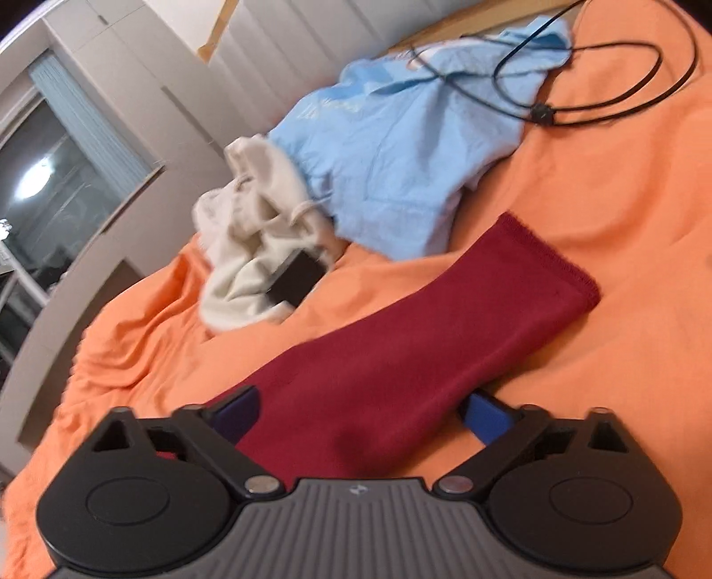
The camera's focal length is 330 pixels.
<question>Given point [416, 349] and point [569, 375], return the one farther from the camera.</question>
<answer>Point [416, 349].</answer>
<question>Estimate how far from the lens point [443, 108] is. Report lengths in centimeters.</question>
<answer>That's 20.6 cm.</answer>
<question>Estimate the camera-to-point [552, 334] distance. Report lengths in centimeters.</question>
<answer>I'd say 12.4 cm.</answer>
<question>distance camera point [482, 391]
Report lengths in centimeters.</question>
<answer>The camera is 11.7 cm from point [482, 391].</answer>
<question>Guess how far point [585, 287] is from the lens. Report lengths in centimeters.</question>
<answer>Depth: 12.7 cm.</answer>
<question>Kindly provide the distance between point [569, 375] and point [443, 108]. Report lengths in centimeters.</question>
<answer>That's roughly 19.8 cm.</answer>
